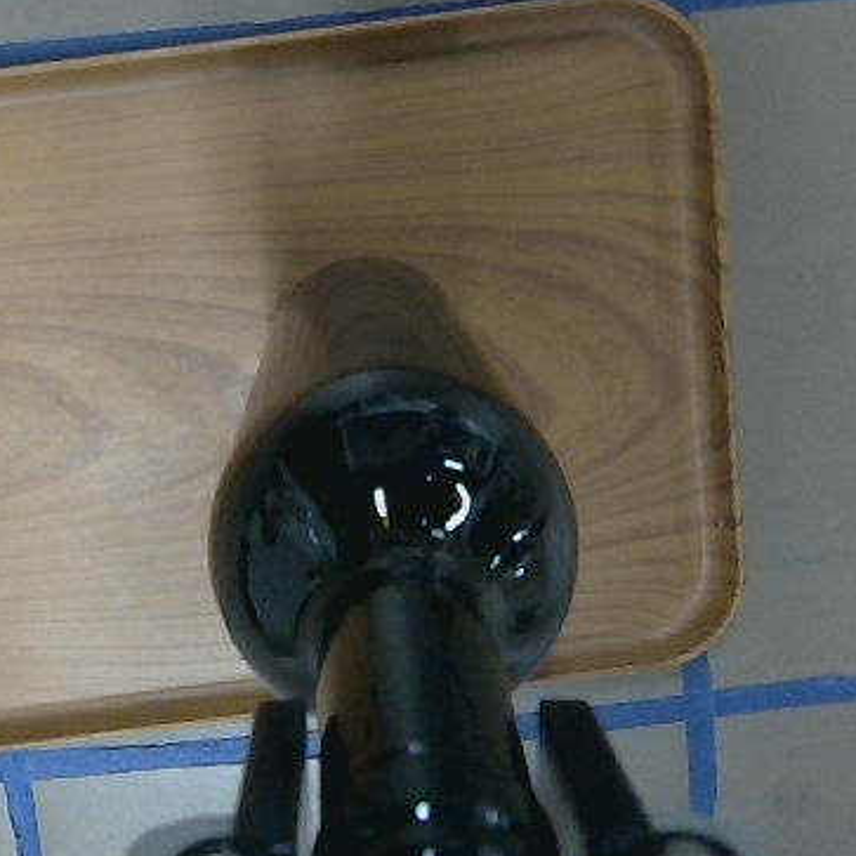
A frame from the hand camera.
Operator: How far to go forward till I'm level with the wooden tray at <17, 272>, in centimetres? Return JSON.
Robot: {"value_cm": 20.2}
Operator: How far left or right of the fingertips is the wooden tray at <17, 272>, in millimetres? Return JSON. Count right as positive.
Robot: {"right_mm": -116}
